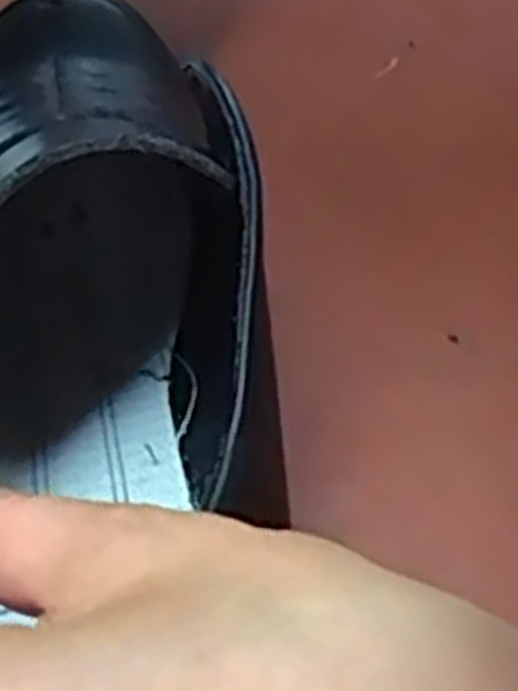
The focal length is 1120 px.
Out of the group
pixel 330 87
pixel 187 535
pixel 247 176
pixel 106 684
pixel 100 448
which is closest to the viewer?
pixel 106 684

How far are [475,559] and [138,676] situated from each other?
16.9 centimetres

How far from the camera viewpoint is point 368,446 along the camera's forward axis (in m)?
0.295

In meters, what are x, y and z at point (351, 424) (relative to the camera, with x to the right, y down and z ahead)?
(0.024, 0.020, 0.297)

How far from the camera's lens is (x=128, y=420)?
274 mm

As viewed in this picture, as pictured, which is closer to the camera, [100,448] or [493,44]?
[100,448]

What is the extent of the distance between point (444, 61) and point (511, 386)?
16.1 centimetres

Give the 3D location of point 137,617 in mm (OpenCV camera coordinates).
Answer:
(-14, 31, 134)

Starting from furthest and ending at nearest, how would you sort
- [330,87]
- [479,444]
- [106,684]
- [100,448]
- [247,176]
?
[330,87], [479,444], [100,448], [247,176], [106,684]

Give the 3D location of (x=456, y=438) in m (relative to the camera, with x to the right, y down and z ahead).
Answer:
(0.051, 0.023, 0.298)

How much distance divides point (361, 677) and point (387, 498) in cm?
16.1

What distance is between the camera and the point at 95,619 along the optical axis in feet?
0.437

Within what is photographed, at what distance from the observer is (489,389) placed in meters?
0.308

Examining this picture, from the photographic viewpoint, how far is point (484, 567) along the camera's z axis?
0.281 metres

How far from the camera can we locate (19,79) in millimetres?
300

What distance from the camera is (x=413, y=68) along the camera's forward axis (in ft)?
1.359

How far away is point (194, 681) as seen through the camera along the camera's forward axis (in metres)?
0.127

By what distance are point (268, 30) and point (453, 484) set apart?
205 mm

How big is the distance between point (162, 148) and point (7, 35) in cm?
14.6

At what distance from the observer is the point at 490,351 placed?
12.67 inches

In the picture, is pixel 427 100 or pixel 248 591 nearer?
pixel 248 591
